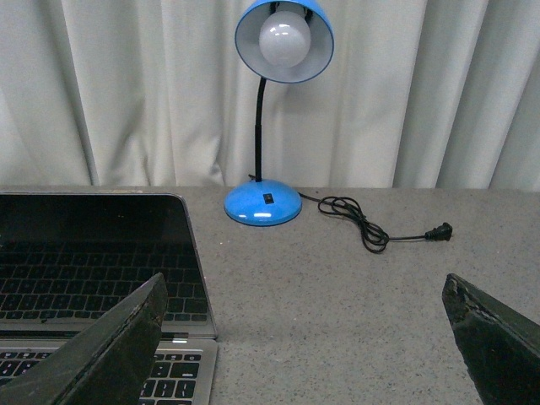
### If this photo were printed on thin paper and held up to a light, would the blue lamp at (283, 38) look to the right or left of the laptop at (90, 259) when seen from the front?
right

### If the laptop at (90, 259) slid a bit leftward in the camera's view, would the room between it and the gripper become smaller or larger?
larger

